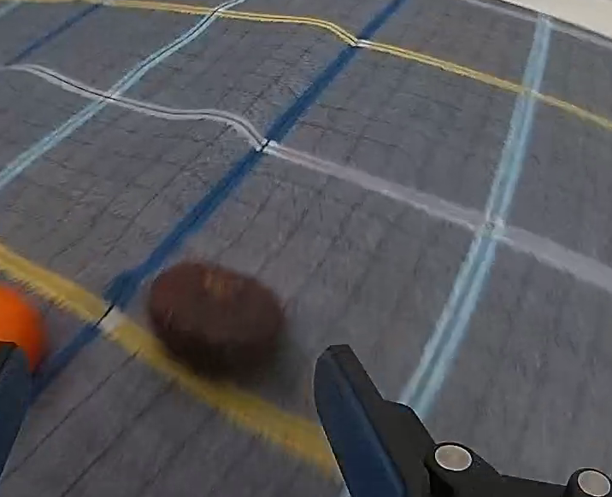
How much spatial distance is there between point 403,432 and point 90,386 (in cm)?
10.6

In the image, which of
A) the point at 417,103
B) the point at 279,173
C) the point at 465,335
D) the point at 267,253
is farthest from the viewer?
the point at 417,103

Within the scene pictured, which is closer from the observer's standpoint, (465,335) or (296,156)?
(465,335)

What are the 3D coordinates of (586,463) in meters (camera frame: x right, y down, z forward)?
(0.091, 0.065, 0.137)

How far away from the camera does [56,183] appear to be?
0.699 feet

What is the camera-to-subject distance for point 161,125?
23.9cm

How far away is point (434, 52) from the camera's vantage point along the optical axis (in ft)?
0.939

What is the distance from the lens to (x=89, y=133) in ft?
0.776

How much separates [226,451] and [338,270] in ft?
0.243

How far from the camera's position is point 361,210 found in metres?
0.204

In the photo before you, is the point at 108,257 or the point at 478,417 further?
the point at 108,257

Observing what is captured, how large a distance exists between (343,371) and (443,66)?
0.731 ft

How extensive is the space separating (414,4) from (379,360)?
26.8 centimetres

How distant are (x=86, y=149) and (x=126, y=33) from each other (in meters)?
0.125

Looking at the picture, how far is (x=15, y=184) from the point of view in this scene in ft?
0.700

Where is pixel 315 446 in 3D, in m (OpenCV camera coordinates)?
(0.005, 0.056, 0.143)

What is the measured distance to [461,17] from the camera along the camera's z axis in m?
0.321

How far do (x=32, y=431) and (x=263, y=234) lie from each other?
0.107 metres

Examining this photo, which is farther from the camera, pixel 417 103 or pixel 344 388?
pixel 417 103

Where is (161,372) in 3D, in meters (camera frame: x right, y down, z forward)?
(-0.043, 0.039, 0.156)

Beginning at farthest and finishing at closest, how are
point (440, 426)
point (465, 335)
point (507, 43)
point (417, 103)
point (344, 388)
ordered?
point (507, 43)
point (417, 103)
point (465, 335)
point (440, 426)
point (344, 388)

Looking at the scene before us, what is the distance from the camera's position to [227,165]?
0.219m

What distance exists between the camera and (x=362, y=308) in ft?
0.573
